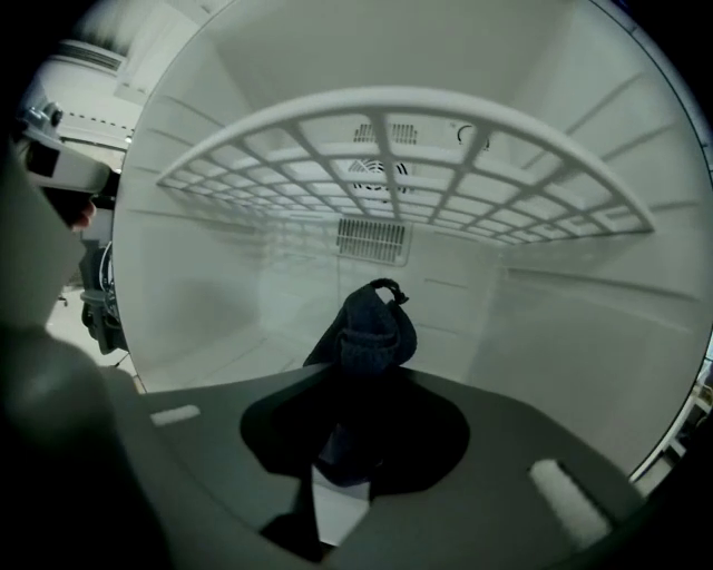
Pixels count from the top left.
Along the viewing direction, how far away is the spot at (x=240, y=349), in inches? 8.0
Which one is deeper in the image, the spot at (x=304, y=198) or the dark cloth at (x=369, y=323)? spot at (x=304, y=198)
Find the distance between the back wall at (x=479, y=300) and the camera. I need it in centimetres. 18.3
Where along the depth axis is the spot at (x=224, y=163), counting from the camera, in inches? 3.1
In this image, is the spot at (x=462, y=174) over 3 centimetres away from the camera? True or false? True.
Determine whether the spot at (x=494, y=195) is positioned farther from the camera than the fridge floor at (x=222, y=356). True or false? False.
